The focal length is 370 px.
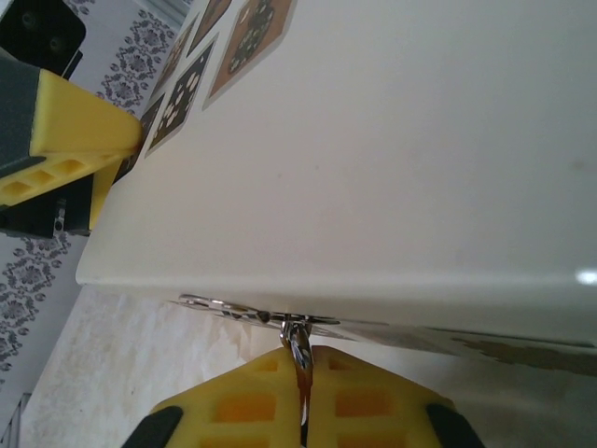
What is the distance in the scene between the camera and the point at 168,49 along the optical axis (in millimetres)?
710

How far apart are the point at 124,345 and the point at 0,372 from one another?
1.423 ft

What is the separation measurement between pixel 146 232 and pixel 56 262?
635mm

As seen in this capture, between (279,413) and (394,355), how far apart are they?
70mm

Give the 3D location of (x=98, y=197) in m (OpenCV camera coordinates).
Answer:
(-0.112, -0.017, 0.205)

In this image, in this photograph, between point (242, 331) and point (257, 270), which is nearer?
point (257, 270)

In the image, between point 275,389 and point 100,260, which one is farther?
point 100,260

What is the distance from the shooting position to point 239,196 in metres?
0.073

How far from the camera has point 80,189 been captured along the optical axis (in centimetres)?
20.7

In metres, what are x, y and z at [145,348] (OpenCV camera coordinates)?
(-0.119, 0.094, 0.285)

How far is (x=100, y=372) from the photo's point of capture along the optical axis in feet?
1.143

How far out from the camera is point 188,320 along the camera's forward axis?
24.8 cm

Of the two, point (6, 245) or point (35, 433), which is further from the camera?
point (6, 245)

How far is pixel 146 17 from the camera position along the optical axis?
0.683 m

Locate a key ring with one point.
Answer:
(233,310)

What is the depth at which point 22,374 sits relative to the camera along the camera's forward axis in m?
0.600

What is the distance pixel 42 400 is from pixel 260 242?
22.84 inches

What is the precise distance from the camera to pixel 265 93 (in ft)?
0.260

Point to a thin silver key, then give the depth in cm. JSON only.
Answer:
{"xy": [298, 338], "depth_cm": 8.5}
